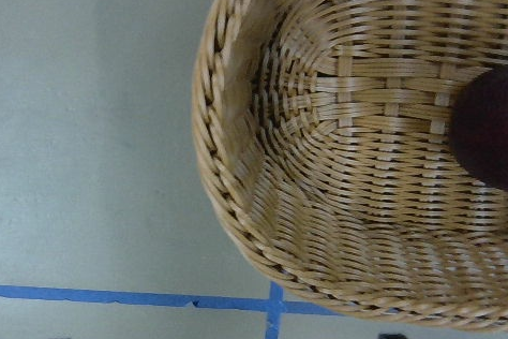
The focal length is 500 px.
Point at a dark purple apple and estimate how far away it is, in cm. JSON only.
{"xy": [489, 112], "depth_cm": 25.9}
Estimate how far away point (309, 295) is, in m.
0.270
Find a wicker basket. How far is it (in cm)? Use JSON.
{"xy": [353, 20], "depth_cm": 29.1}
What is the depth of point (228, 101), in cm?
27.0
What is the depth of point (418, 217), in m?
0.325
